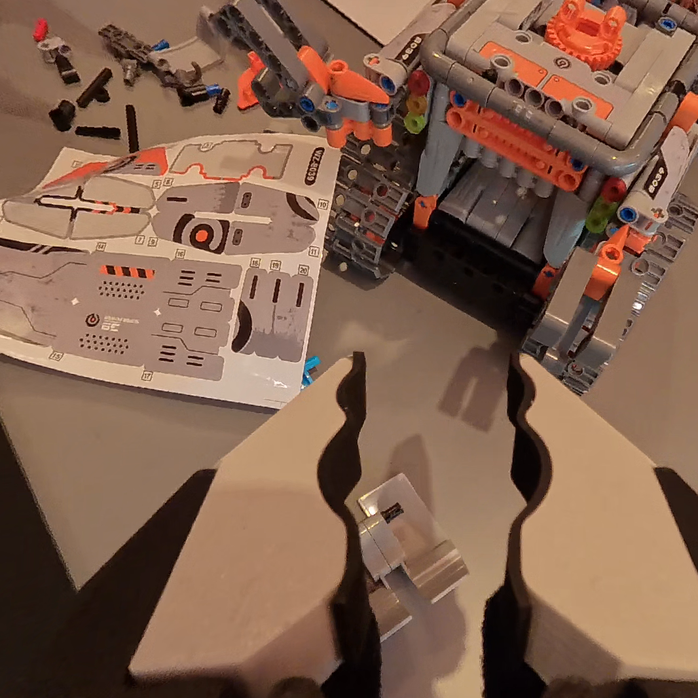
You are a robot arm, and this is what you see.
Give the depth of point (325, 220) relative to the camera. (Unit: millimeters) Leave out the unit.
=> 247
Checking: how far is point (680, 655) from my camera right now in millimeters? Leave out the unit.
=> 53
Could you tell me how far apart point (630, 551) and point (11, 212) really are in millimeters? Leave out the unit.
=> 313
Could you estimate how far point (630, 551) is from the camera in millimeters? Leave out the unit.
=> 67
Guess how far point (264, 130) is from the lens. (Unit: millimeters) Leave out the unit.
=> 339
